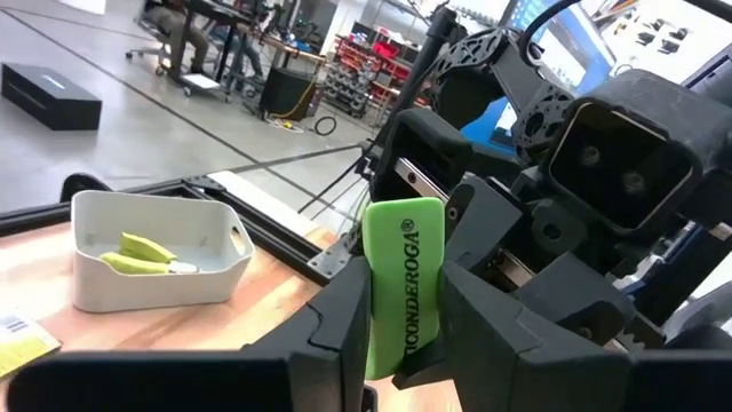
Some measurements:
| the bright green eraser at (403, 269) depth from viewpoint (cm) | 10.0 |
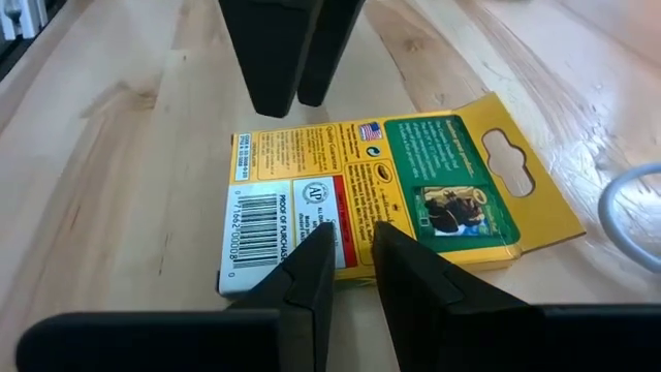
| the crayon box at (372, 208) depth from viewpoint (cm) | 11.1 |
